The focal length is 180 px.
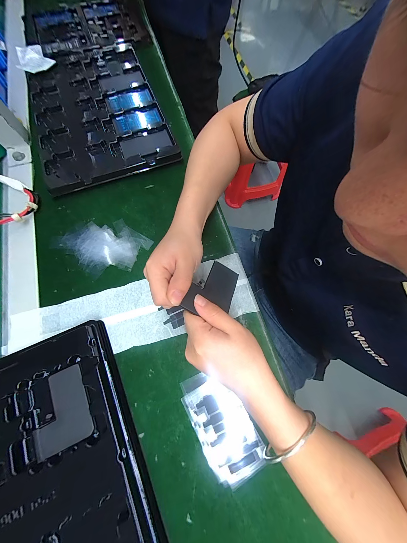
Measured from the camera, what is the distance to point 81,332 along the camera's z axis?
225 mm

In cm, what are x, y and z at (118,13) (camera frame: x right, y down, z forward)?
(-20.7, -63.0, 45.0)

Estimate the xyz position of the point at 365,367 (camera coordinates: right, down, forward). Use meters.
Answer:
(0.186, 0.110, 0.211)

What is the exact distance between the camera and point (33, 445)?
0.637ft

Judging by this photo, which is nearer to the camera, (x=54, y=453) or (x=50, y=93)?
(x=54, y=453)

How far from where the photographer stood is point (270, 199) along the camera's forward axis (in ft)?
3.742

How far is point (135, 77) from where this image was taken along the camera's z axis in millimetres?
376

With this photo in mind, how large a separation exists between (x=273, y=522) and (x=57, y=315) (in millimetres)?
359

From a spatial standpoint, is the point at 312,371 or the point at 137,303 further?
the point at 312,371

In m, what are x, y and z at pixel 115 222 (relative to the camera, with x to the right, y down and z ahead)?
(-0.144, -0.081, 0.302)

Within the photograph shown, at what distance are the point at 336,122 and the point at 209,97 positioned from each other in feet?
2.108

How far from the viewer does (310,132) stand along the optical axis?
0.207 m

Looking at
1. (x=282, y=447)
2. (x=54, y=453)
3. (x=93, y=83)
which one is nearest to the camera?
(x=282, y=447)

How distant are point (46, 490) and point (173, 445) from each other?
0.125 metres

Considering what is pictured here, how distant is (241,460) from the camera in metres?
0.215

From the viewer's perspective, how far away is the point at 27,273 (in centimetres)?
27.6

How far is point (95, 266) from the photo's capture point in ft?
0.922

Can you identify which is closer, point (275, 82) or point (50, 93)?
point (275, 82)

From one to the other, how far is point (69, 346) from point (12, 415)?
85 mm

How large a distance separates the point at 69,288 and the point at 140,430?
0.212 metres

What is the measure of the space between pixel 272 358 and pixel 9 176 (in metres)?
0.517

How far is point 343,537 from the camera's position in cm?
15.5

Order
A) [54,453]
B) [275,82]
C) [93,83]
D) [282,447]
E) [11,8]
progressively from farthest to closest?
[11,8] > [93,83] > [275,82] > [54,453] > [282,447]
